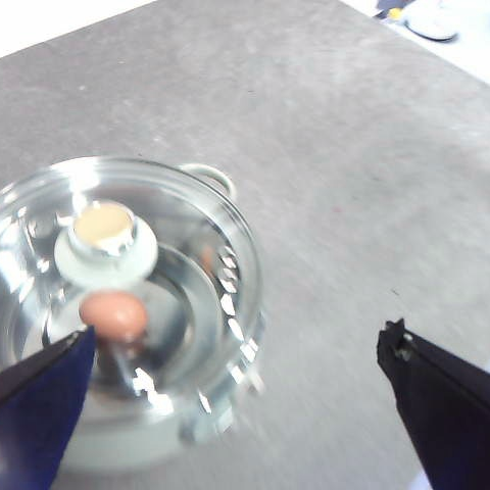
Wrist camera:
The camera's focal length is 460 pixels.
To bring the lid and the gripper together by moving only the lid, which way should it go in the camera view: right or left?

Right.

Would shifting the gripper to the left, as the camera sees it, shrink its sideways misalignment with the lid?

Yes.

